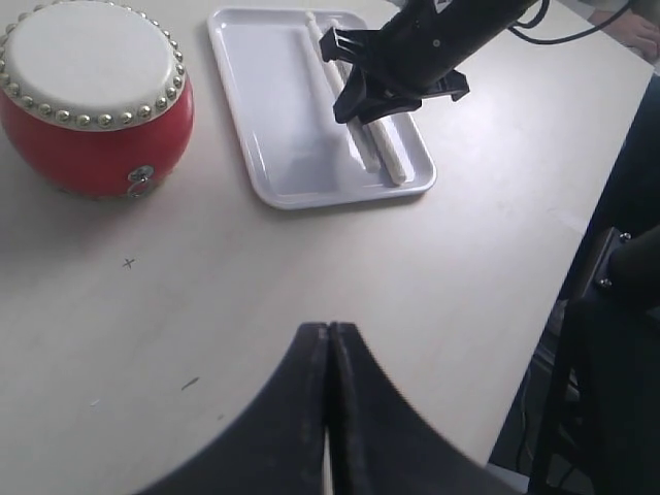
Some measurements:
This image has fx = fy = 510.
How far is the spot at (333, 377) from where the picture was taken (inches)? Approximately 3.8 in.
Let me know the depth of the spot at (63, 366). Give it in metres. 0.351 m from the camera.
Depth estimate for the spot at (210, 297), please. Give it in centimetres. Its depth is about 40.3 cm.
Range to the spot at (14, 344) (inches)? Somewhere near 13.8 in.
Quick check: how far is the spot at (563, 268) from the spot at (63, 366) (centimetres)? Roughly 45.4 cm in a straight line.
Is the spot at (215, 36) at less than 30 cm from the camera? no
